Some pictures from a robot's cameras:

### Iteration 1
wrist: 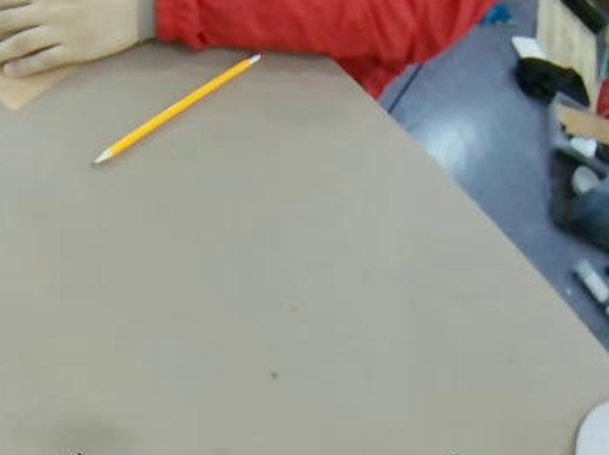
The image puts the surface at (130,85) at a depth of forty-eight centimetres.
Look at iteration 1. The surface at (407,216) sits fifty-three centimetres from the camera.
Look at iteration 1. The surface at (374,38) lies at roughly fifty-three centimetres from the camera.

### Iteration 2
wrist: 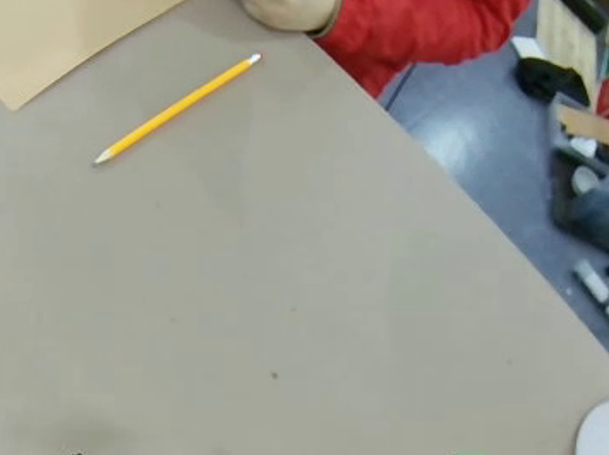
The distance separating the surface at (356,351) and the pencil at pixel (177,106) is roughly twenty-four centimetres.
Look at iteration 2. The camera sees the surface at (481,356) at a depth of fifty centimetres.
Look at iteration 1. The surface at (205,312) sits forty-three centimetres from the camera.
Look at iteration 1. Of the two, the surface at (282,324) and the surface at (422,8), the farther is the surface at (422,8).
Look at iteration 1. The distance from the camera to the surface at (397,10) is fifty-two centimetres.
